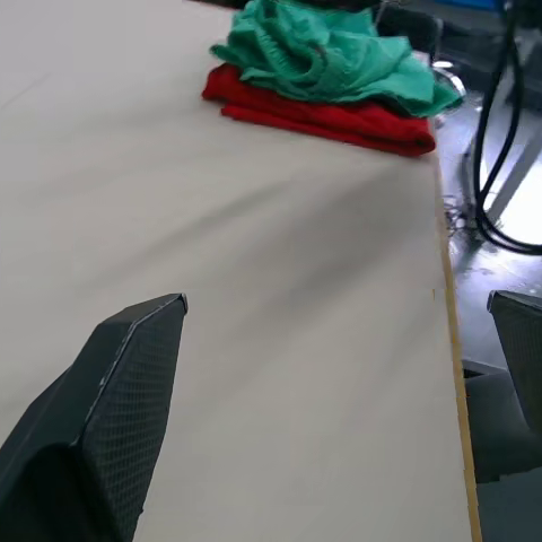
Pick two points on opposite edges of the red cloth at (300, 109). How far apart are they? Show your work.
True size ~ 22.1 cm
Edges: (207, 85), (435, 145)
Size in pixels = sqrt((435 - 207)**2 + (145 - 85)**2) = 236 px
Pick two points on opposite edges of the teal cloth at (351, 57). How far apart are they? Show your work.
True size ~ 20.7 cm
Edges: (227, 40), (428, 68)
Size in pixels = sqrt((428 - 227)**2 + (68 - 40)**2) = 203 px
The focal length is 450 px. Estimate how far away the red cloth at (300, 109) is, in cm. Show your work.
Depth = focal length * true size / size in pixels = 450 * 22.1 / 236 = 42.1 cm
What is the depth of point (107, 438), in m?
0.061
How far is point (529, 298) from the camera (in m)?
0.090
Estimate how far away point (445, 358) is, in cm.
24.2
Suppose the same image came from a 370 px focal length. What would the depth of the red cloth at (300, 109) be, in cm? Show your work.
Depth = focal length * true size / size in pixels = 370 * 22.1 / 236 = 34.6 cm
